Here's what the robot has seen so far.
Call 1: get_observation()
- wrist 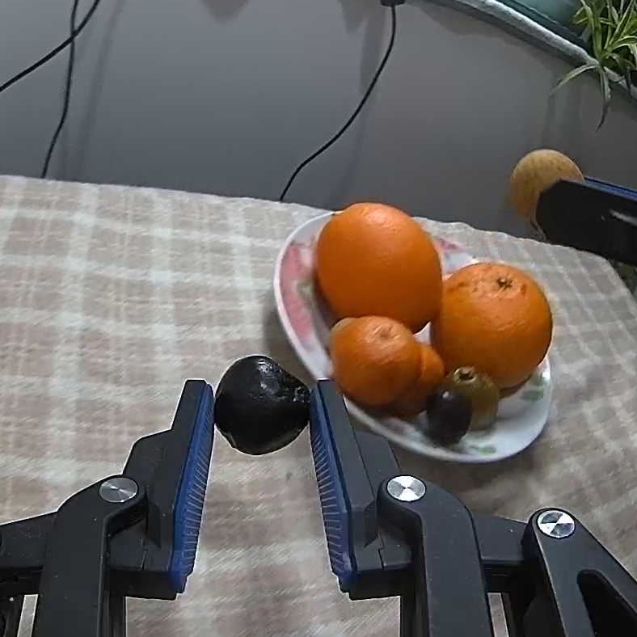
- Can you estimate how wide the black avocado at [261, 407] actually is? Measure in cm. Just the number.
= 2.5
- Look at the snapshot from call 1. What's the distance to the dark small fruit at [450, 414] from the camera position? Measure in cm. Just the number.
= 20.6
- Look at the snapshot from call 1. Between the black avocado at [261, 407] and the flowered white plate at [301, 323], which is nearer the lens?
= black avocado
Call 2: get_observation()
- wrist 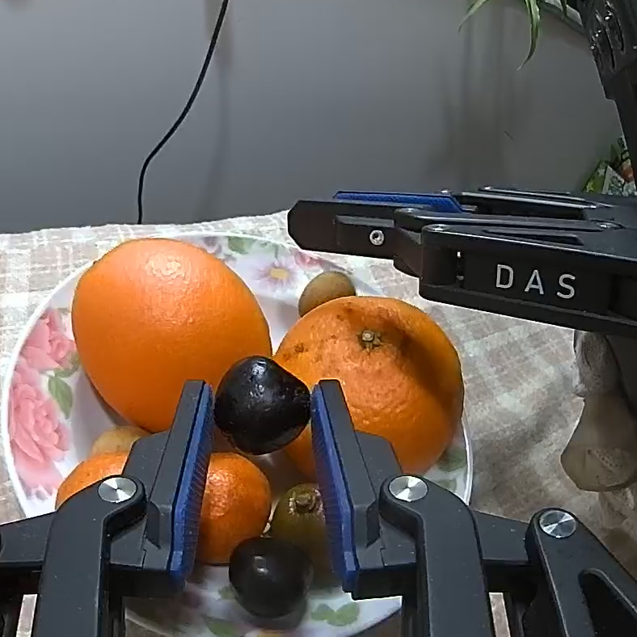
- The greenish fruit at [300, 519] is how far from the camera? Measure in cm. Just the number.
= 14.1
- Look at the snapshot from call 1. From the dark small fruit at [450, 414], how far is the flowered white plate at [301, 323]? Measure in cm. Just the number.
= 8.5
